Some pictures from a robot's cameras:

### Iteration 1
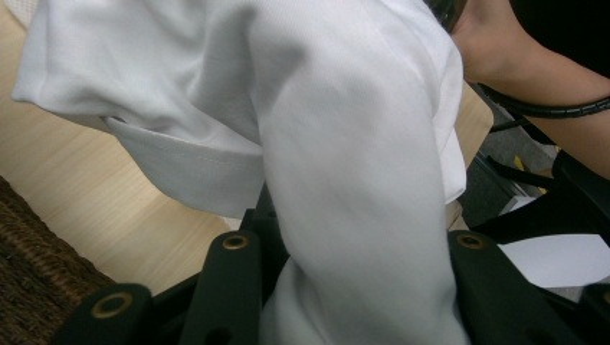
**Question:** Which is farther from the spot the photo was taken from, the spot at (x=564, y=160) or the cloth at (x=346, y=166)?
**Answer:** the spot at (x=564, y=160)

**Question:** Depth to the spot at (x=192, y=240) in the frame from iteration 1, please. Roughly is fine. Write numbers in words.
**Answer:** three hundred nineteen millimetres

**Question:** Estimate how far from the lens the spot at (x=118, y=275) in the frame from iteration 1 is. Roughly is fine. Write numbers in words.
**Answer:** two hundred ninety millimetres


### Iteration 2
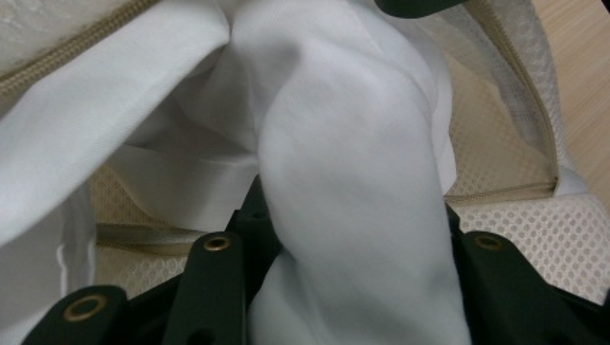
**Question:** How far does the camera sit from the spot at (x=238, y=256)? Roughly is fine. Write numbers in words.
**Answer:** sixty-six millimetres


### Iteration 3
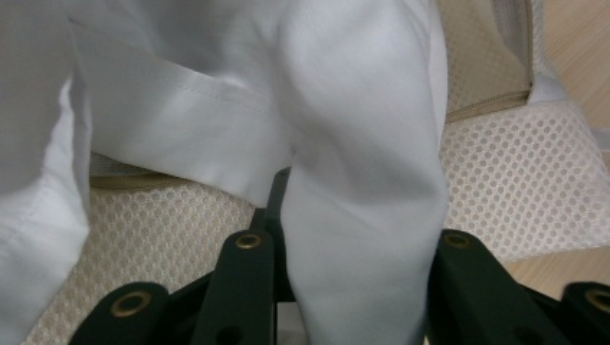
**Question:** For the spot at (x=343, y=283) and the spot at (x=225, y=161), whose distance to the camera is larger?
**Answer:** the spot at (x=225, y=161)

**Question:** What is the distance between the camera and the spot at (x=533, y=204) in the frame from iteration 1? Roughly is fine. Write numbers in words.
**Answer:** five hundred eighty-one millimetres


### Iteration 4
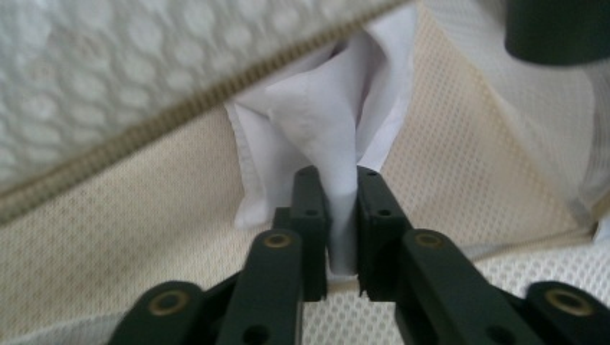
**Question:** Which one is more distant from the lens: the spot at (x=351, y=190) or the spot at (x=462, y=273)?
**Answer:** the spot at (x=351, y=190)

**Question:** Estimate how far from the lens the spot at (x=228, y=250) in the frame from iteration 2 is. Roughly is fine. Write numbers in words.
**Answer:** sixty-seven millimetres

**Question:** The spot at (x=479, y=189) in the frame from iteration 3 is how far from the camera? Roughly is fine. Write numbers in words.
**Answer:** one hundred thirty-eight millimetres

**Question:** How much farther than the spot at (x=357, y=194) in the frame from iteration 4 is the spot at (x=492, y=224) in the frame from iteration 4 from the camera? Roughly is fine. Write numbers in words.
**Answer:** sixty-four millimetres

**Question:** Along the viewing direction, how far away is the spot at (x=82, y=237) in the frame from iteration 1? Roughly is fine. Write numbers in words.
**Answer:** two hundred eighty-six millimetres

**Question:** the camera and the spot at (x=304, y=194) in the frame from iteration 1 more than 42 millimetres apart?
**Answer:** yep

